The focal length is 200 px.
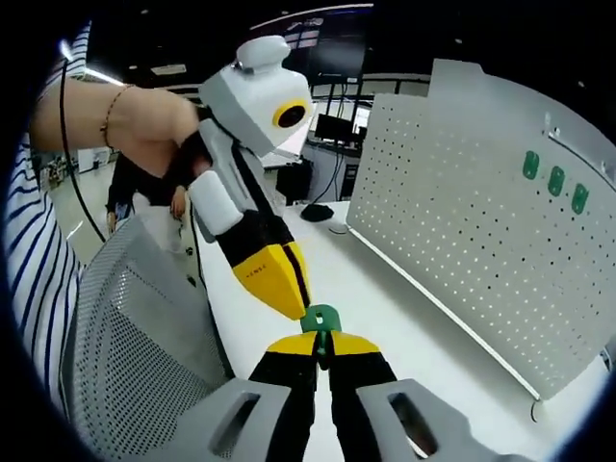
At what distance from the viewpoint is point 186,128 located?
0.096 metres

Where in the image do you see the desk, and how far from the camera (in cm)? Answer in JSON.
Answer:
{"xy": [385, 308], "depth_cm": 33.3}

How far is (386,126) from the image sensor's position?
0.393 metres

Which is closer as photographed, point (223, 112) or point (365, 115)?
point (223, 112)

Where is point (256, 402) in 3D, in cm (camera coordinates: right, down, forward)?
(-2.0, 5.4, 4.7)

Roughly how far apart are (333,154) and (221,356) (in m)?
2.425

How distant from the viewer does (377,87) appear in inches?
133.55

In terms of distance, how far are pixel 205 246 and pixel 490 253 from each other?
0.547 meters

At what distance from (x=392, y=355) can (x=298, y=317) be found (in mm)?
218

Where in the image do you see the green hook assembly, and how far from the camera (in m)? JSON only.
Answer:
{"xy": [320, 318], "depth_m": 0.125}

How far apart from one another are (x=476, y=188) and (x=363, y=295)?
0.278m

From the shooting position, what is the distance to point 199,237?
0.415 m

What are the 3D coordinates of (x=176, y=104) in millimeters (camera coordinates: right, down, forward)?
(-99, -92, 92)

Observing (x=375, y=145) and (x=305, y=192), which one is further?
(x=305, y=192)

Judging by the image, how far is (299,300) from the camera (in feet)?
0.373

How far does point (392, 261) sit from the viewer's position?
46.0 cm

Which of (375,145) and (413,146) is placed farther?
(375,145)

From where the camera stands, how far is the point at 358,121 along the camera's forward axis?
4.107m

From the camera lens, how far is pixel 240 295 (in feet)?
1.002

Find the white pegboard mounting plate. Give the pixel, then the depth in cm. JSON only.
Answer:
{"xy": [462, 220], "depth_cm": 29.2}
